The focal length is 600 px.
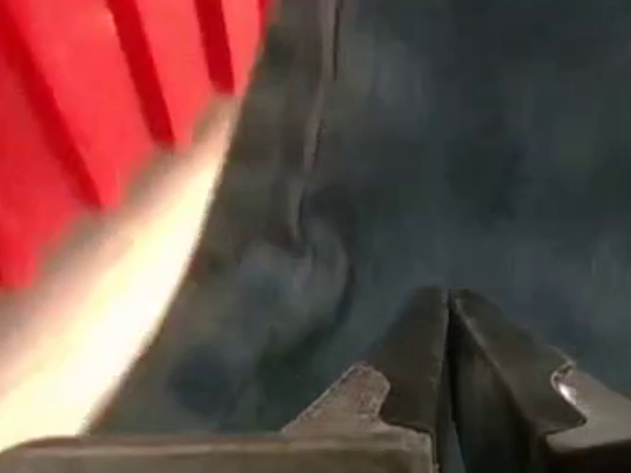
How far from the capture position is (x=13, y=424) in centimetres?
17.3

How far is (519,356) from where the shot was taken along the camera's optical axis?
0.074m

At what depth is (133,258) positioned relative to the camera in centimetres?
20.4

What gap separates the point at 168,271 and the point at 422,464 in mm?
174

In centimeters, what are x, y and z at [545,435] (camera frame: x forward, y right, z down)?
(5.6, 2.2, 1.9)

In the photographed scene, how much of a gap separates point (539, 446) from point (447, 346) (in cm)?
2.9

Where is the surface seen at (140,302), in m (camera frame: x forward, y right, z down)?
(0.195, -0.054, 0.020)

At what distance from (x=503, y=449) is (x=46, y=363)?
0.151 metres

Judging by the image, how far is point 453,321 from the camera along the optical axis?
9.0cm

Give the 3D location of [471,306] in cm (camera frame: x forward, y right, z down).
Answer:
(9.2, 2.5, 1.1)

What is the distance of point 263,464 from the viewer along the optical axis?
36 mm

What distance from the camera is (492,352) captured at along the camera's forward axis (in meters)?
0.075

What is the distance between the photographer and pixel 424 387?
0.067m

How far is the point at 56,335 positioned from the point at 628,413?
169 millimetres

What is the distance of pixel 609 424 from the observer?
0.185ft

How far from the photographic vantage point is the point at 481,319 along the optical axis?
0.284ft
